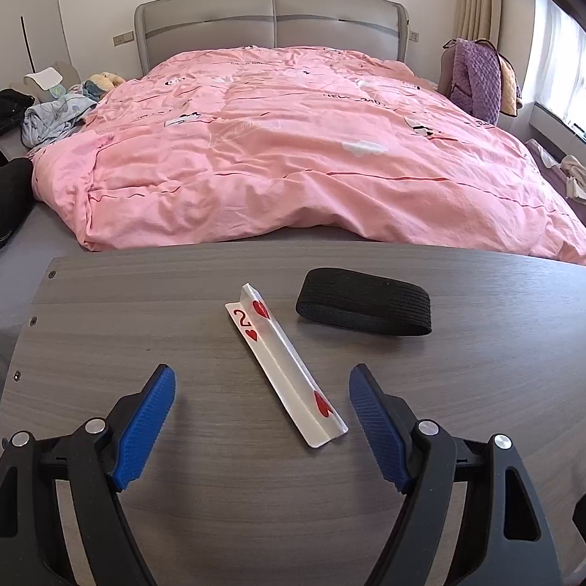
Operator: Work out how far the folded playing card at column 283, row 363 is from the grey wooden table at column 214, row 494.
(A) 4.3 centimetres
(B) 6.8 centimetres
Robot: B
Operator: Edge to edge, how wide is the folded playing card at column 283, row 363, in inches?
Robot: 0.7 inches
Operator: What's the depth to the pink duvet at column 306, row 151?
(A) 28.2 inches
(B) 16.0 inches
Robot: B
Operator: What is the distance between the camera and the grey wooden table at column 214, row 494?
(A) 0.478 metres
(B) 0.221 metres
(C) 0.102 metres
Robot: C
